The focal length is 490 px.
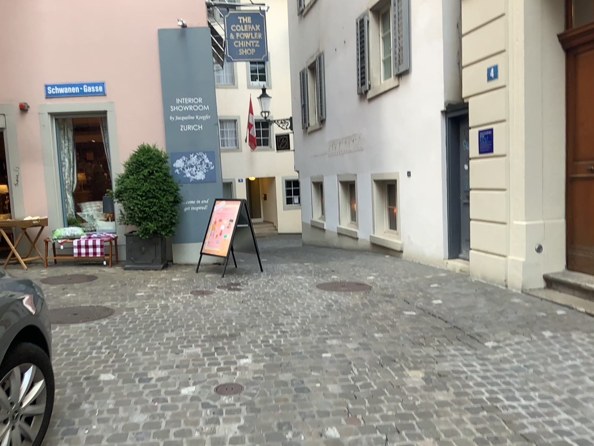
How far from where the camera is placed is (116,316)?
4.48 metres

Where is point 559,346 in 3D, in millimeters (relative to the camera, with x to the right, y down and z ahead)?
(2037, 936, 3764)

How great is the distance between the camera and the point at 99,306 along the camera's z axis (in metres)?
4.76

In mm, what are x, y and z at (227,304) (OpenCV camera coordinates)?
(-644, 807, 4918)

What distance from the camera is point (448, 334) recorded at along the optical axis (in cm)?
405

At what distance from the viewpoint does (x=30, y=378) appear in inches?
90.4

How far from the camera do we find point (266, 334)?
4.03 meters

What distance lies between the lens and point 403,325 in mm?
4289

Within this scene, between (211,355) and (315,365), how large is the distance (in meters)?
0.76

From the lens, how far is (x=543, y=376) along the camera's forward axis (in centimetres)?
327

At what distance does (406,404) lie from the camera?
287 cm

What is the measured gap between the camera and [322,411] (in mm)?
2781

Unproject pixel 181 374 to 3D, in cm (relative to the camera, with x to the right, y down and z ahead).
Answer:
(-73, 99, 324)

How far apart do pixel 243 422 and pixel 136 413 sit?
0.60m
